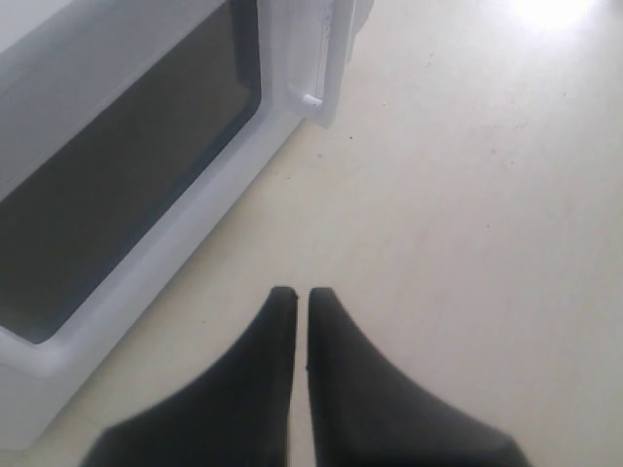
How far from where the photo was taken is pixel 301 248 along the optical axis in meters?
0.388

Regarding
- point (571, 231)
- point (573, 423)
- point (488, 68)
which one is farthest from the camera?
point (488, 68)

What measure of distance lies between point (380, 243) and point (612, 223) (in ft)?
0.644

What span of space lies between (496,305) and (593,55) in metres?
0.302

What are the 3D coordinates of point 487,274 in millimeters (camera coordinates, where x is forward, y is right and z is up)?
(380, 140, -50)

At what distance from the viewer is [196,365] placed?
34.8 cm

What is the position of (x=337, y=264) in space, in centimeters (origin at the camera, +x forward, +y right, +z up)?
(38.2, 2.2, -4.2)

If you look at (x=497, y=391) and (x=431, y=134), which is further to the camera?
(x=431, y=134)

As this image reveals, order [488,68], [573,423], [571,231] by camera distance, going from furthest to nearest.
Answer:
[488,68] → [571,231] → [573,423]

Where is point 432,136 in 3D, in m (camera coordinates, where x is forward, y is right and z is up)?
(0.444, 0.114, 0.070)

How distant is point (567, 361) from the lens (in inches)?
13.76

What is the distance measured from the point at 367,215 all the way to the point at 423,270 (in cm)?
6.5

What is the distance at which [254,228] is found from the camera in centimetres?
39.6

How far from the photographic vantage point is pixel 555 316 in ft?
1.198

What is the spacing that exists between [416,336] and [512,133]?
0.714ft

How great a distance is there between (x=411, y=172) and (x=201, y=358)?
23.3 centimetres

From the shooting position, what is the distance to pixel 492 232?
398mm

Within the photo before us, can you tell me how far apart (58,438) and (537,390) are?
33.0cm

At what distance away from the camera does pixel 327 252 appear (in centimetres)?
38.7

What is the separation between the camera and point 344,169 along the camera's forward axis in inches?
16.73

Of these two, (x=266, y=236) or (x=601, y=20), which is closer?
(x=266, y=236)

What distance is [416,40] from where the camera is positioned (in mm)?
505

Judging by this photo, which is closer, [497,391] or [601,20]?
[497,391]
